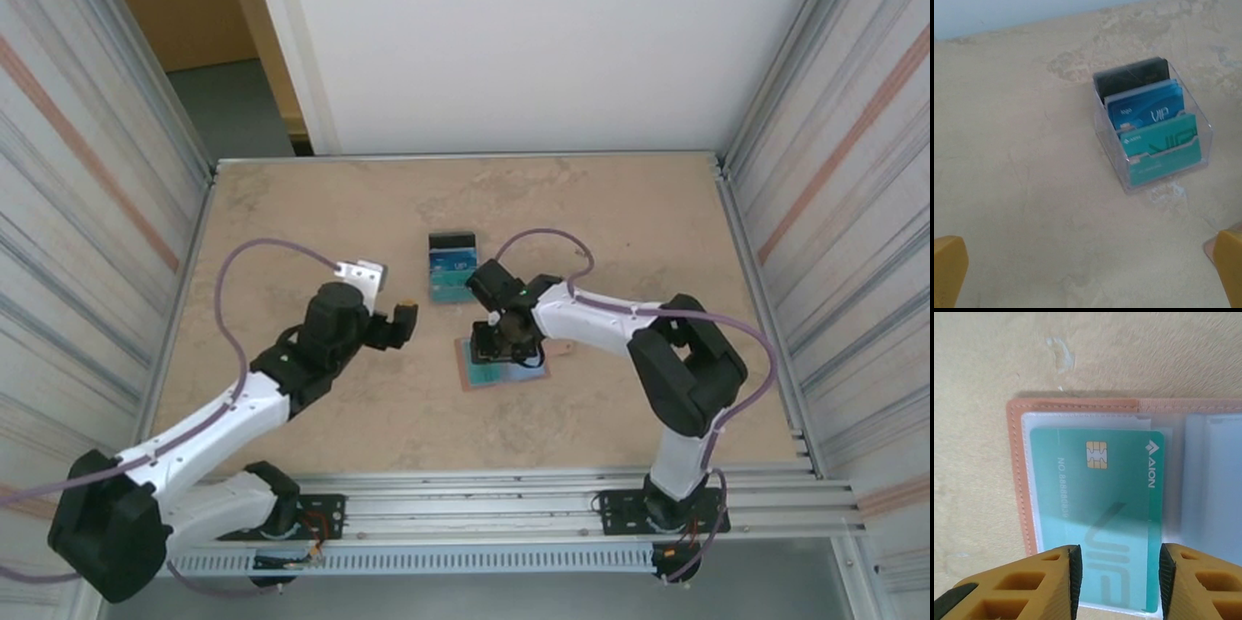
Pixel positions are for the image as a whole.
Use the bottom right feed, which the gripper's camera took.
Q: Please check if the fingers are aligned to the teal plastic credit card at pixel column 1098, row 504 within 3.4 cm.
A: Yep
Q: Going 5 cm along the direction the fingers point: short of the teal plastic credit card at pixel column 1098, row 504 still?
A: Nope
